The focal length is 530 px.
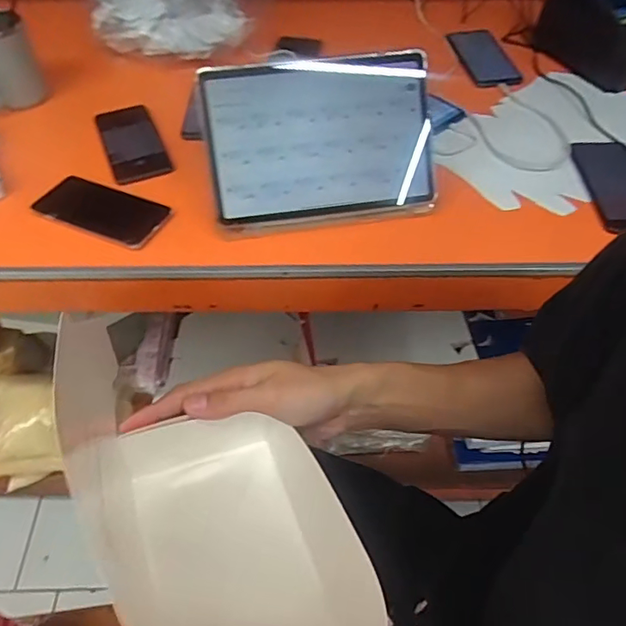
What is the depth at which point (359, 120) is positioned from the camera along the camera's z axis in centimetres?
58.8

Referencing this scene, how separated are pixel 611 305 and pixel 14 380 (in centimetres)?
105.0

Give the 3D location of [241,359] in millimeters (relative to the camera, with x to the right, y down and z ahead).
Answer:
(-163, 104, 1197)

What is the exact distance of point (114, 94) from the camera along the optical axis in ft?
2.97

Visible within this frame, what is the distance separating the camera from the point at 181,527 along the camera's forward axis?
38.4cm

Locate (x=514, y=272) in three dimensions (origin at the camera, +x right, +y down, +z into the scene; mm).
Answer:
(216, -44, 567)

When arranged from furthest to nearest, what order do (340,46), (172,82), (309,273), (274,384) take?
(340,46)
(172,82)
(309,273)
(274,384)

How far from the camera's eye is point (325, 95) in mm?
575

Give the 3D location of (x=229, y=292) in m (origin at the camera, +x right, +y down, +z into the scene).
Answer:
(-0.094, -0.023, 0.594)

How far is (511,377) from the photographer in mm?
464

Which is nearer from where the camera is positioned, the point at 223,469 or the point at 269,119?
the point at 223,469

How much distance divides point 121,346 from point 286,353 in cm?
36.7

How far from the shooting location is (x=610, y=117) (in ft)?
2.56

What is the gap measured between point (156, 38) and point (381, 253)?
48.3cm

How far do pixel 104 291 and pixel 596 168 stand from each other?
616mm

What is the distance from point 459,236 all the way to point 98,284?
1.368ft

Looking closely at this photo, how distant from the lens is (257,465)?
0.42 metres

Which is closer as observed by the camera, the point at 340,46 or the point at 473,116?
the point at 473,116

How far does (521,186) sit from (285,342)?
26.41 inches

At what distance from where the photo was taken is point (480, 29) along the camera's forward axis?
89.0 cm

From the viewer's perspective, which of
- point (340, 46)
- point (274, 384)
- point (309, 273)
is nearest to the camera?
point (274, 384)

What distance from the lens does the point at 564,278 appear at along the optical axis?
0.57 metres

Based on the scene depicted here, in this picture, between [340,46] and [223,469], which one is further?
[340,46]
